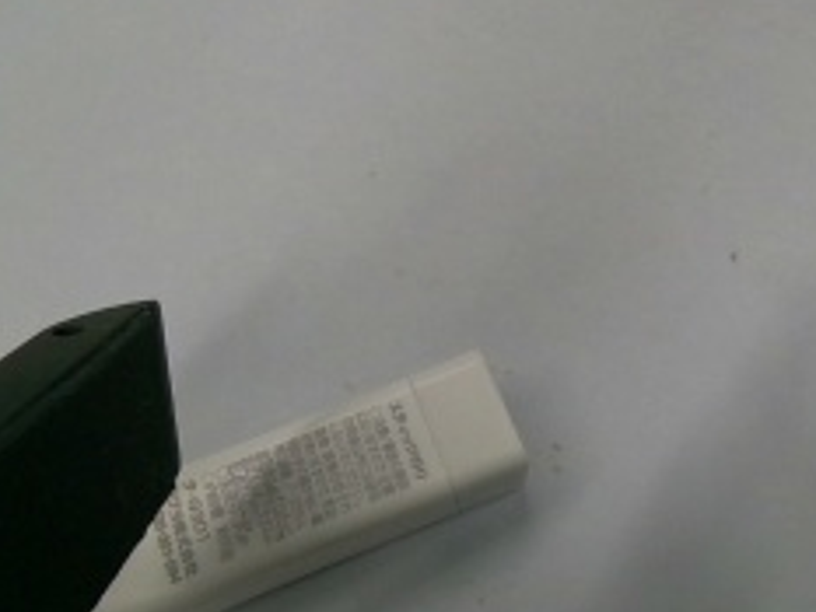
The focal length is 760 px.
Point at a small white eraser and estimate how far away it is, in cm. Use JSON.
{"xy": [323, 505], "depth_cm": 10.8}
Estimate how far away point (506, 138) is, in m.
0.153
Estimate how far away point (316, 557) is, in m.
0.109
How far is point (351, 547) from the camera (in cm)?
11.2
